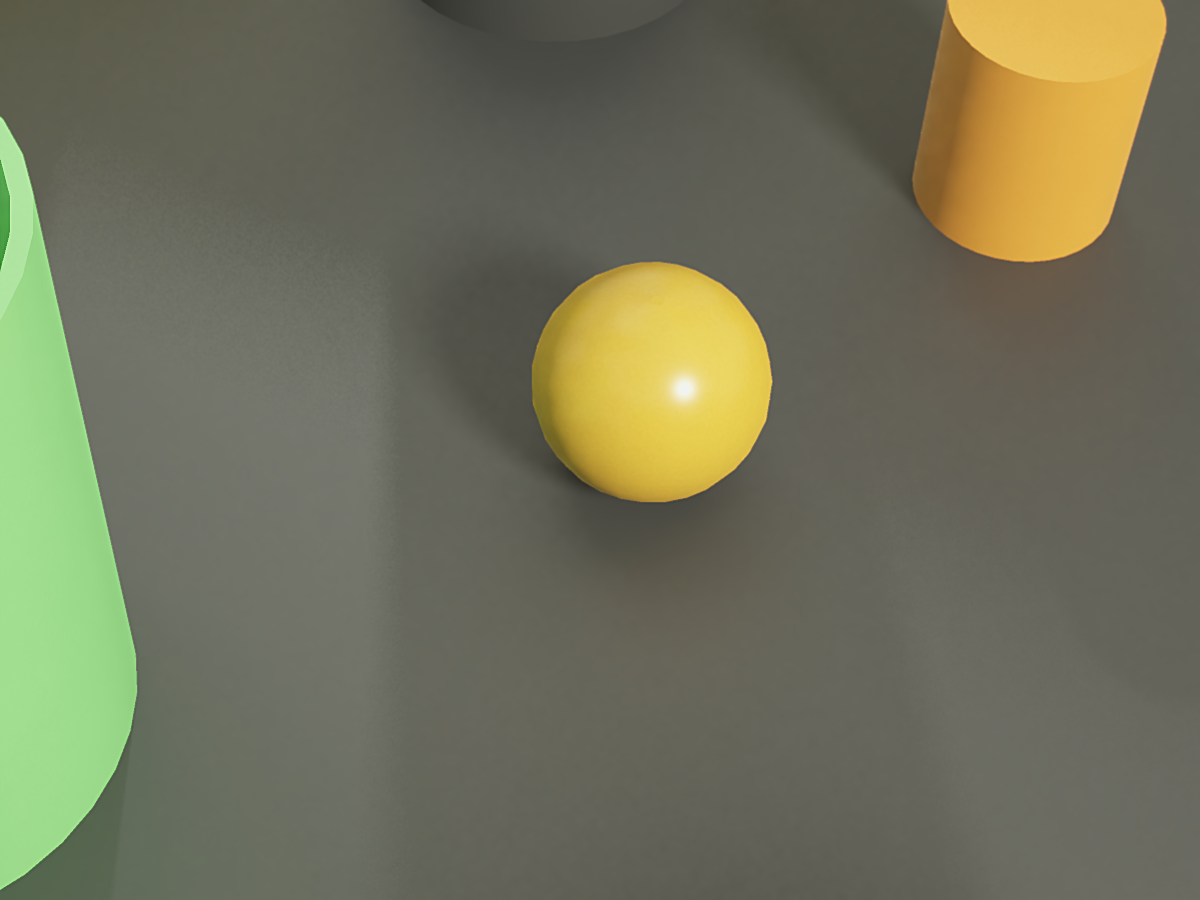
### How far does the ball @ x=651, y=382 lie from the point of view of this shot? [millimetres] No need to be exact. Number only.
381

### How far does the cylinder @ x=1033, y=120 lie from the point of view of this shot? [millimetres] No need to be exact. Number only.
426

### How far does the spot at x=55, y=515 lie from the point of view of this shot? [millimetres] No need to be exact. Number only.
322

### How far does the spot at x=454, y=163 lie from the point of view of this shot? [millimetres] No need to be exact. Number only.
467

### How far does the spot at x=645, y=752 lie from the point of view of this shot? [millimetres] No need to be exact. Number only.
379

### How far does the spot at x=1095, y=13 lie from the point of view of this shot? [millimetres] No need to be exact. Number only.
431

